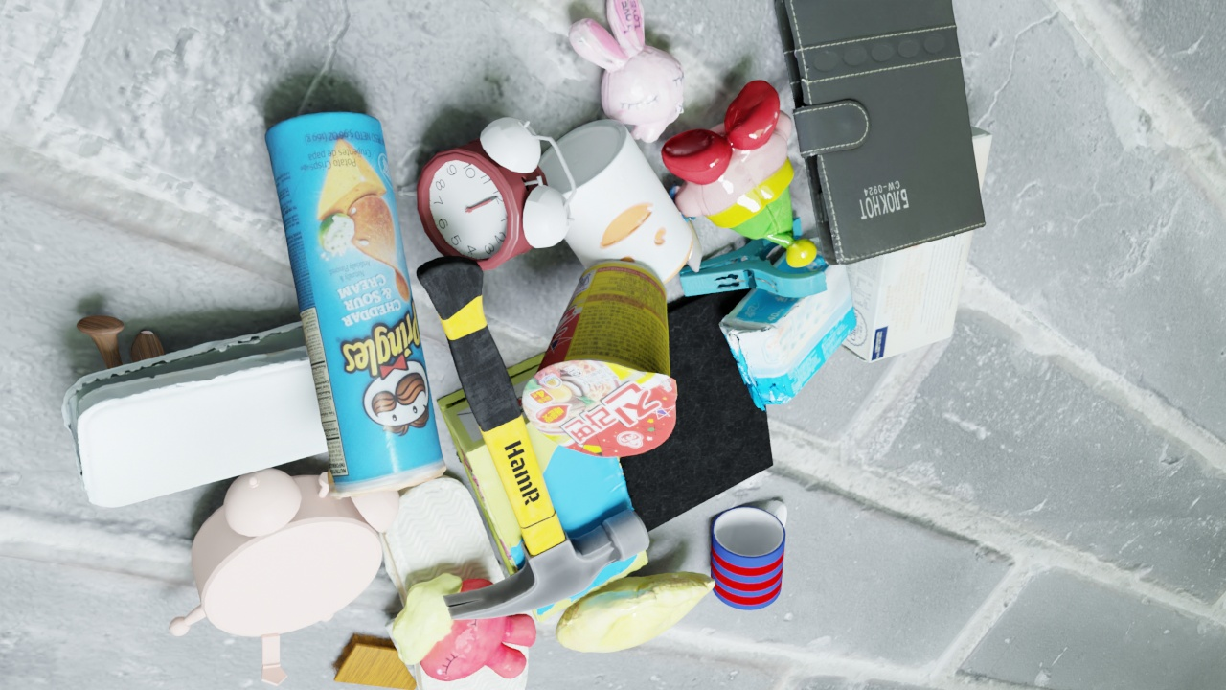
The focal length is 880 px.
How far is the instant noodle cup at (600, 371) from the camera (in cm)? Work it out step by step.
Edges: (603, 261), (603, 456)
Real size ≈ 13.5 cm
Size in pixels = 456 - 261 = 195 px
Distance from the camera = focal length · real size / size in pixels = 880 · 13.5 / 195 = 60.9 cm
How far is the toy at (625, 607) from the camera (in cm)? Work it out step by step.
Edges: (563, 646), (706, 575)
Real size ≈ 15.4 cm
Size in pixels = √((706 - 563)² + (646 - 575)²) = 160 px
Distance from the camera = focal length · real size / size in pixels = 880 · 15.4 / 160 = 84.7 cm
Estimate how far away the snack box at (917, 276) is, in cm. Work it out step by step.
Edges: (973, 128), (928, 345)
Real size ≈ 20.3 cm
Size in pixels = √((973 - 928)² + (345 - 128)²) = 222 px
Distance from the camera = focal length · real size / size in pixels = 880 · 20.3 / 222 = 80.5 cm
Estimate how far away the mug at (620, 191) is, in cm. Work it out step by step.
Edges: (568, 132), (668, 283)
Real size ≈ 13.2 cm
Size in pixels = √((668 - 568)² + (283 - 132)²) = 181 px
Distance from the camera = focal length · real size / size in pixels = 880 · 13.2 / 181 = 64.2 cm
